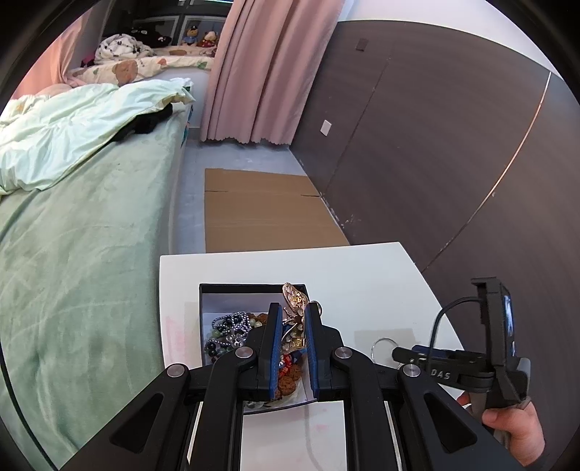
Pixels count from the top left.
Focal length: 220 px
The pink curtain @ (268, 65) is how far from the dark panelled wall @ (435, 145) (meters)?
1.111 m

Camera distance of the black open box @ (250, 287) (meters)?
0.206 m

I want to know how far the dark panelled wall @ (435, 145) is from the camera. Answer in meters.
0.615 m

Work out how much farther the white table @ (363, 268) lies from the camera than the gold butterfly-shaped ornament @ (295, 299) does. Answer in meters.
0.218 m

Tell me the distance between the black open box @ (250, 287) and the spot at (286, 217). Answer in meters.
0.910 m

